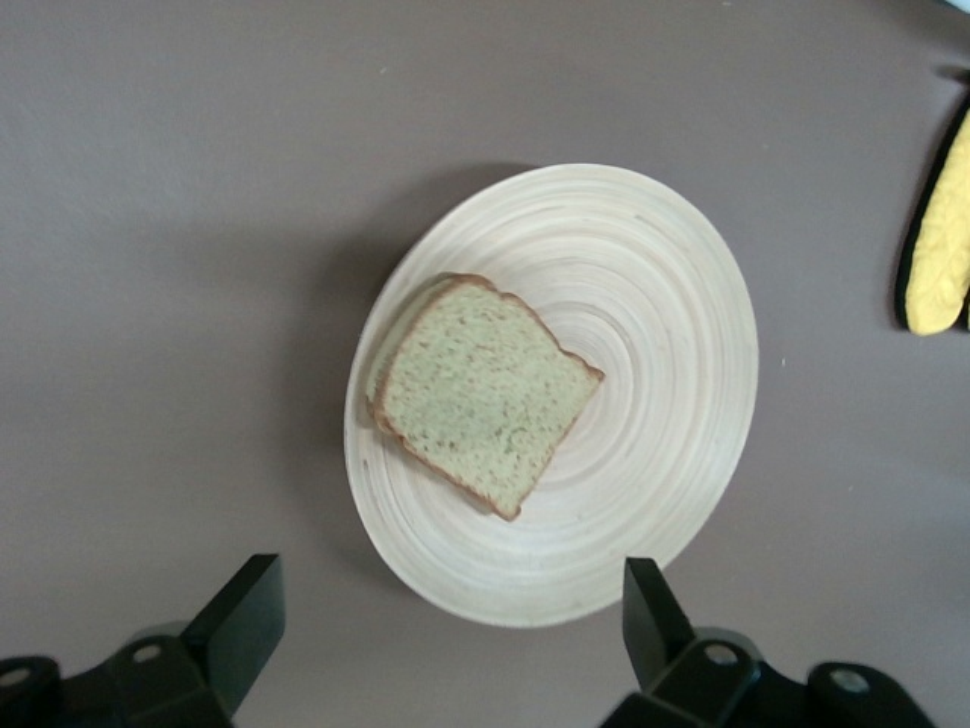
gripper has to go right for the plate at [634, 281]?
yes

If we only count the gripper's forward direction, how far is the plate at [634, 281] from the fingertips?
24.9 cm

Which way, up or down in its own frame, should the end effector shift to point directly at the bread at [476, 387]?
up

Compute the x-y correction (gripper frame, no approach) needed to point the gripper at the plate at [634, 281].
right: 10.9 cm and up: 10.2 cm

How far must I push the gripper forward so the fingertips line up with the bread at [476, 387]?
18.5 cm

